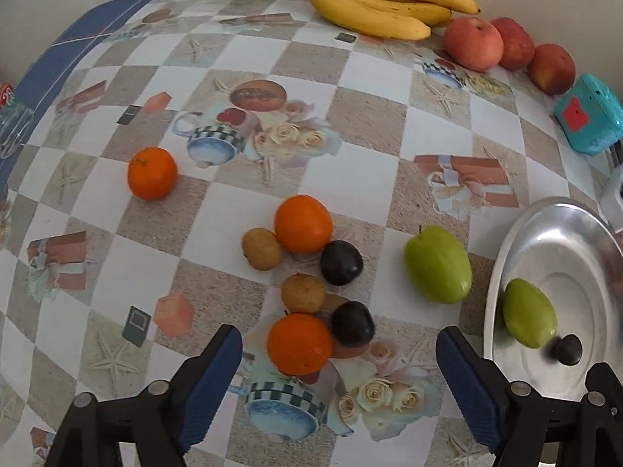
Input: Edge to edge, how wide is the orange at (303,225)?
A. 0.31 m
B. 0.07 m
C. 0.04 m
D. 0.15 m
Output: C
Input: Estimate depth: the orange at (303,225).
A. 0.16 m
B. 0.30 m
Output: A
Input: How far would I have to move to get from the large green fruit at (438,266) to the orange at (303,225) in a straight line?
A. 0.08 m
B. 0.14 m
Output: A
